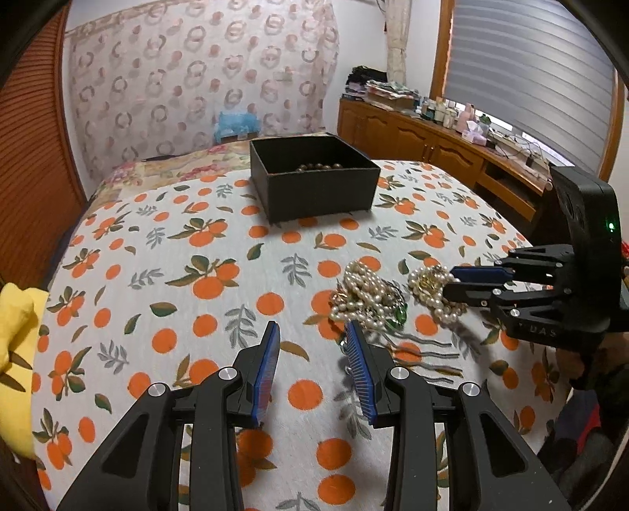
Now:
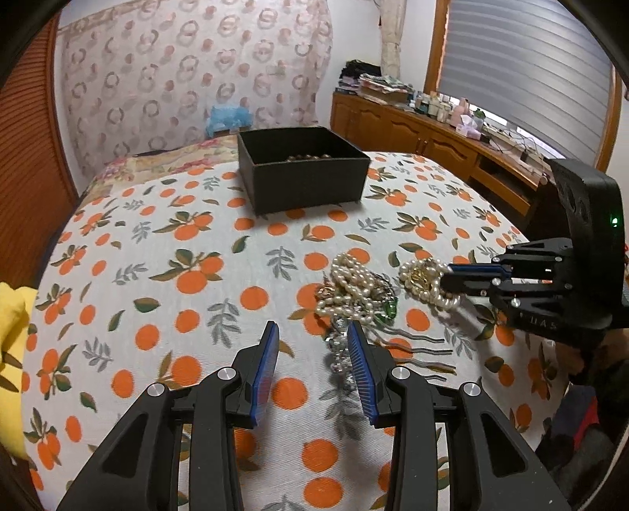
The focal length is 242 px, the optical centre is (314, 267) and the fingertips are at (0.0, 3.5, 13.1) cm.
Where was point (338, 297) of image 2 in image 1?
[351, 303]
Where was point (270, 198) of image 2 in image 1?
[283, 207]
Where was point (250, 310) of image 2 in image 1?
[266, 315]
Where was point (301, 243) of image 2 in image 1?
[314, 251]
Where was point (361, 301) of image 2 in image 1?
[373, 307]
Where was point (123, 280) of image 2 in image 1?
[138, 285]
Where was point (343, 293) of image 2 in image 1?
[356, 299]
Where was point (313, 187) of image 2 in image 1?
[325, 196]
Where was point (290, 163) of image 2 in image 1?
[303, 173]
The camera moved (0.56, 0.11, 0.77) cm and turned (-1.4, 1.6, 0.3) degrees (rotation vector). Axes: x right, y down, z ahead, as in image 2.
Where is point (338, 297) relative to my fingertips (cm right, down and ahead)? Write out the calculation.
In image 1: (351, 303)
Lens distortion: small
With the camera's turn undone = (351, 303) rotated by (1.4, -1.6, -0.3) degrees = (344, 297)
Parallax in x = 344 − 338 = 6 px, too small to triangulate
Depth ≈ 17.4 cm
Right of the camera = (x − centre x) × depth ÷ focal length = (338 − 314) × 17.4 ÷ 242 = 1.7 cm
Down from the camera = (y − centre y) × depth ÷ focal length = (297 − 267) × 17.4 ÷ 242 = 2.2 cm
Offset = (right, down, depth) − fingertips = (1.7, 2.2, 17.4) − (0.0, 3.5, 13.1) = (1.7, -1.3, 4.3) cm
Between the fingers? no
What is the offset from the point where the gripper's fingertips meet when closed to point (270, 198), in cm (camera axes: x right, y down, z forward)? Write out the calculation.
In image 1: (283, 207)
Lens distortion: small
With the camera's turn undone = (283, 207) rotated by (1.4, -1.6, -0.3) degrees = (276, 201)
Parallax in x = 276 − 270 = 6 px, too small to triangulate
Depth ≈ 23.0 cm
Right of the camera ≈ -4.3 cm
Down from the camera ≈ -6.8 cm
Offset = (right, down, depth) − fingertips = (-4.3, -6.8, 23.0) − (0.0, 3.5, 13.1) = (-4.3, -10.3, 9.9) cm
Between the fingers? no
